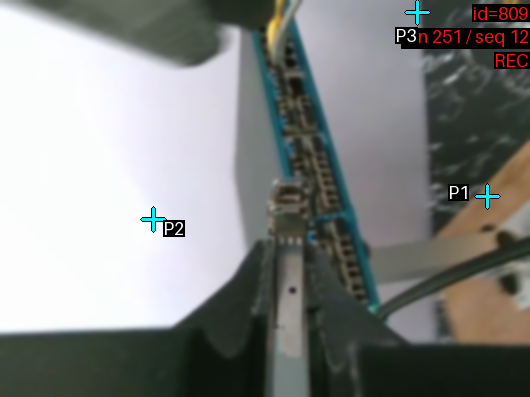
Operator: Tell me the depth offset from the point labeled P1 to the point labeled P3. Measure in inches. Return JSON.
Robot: {"value_in": 6.3}
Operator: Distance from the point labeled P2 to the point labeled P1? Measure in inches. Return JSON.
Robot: {"value_in": 18.2}
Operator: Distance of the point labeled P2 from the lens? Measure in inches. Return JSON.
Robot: {"value_in": 27.5}
